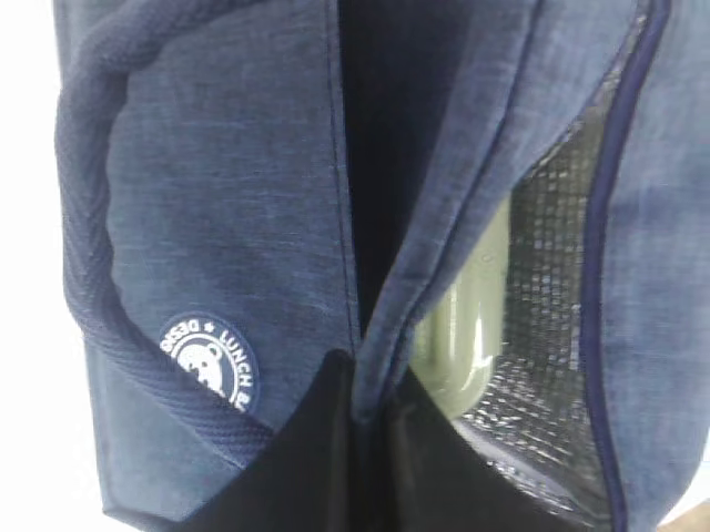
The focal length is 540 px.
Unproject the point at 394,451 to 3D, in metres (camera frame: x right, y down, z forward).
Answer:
(0.006, 0.030, 0.080)

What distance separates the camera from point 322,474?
73 millimetres

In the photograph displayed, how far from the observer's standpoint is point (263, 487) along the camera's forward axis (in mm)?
70

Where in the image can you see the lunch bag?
(233, 188)

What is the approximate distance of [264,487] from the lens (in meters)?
0.070

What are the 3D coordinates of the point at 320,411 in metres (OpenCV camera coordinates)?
(-0.006, 0.027, 0.090)

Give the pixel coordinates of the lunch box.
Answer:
(466, 321)

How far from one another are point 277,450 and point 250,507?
1.5 centimetres

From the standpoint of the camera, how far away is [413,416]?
0.089 m

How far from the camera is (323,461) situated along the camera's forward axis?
0.076 m

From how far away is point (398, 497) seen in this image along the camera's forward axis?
69 millimetres

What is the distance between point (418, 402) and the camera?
0.095 metres

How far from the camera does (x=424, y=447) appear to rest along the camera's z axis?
0.080 m

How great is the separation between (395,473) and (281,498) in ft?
0.053
